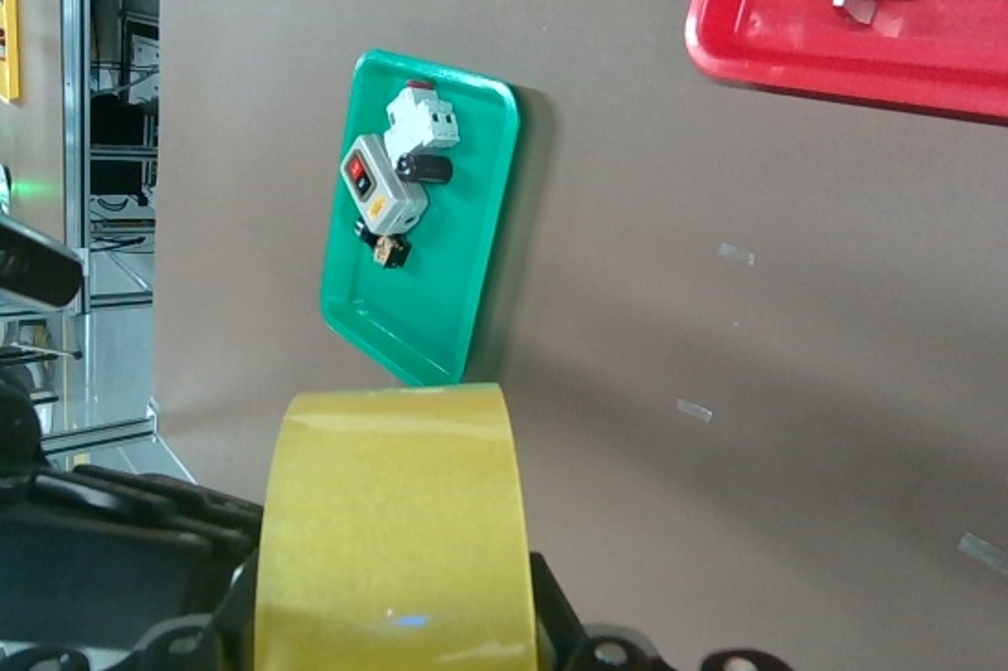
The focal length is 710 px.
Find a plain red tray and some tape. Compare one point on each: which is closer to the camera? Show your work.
Plain red tray: pixel (951, 46), depth ≈ 41.3 cm
Tape: pixel (396, 618), depth ≈ 11.9 cm
Compare the depths: 11.9 < 41.3
Closer: tape
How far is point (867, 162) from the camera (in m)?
0.454
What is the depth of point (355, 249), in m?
0.868
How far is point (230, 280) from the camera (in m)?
1.163
